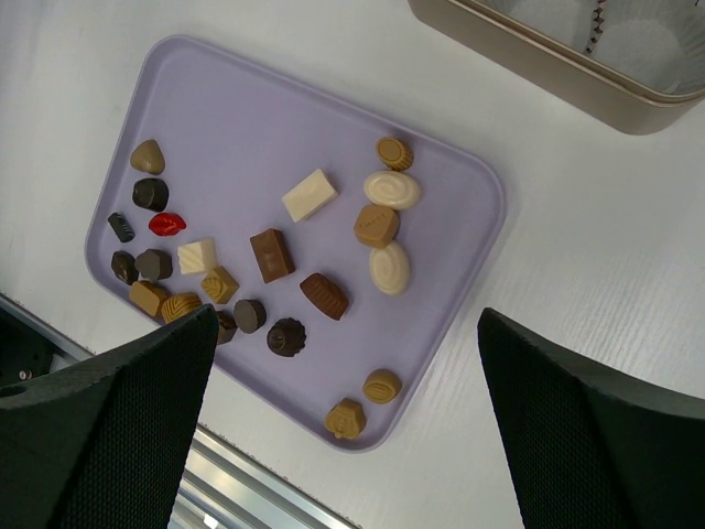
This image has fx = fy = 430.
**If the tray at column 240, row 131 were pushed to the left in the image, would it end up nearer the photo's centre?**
no

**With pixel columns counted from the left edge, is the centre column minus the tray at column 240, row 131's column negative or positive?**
positive

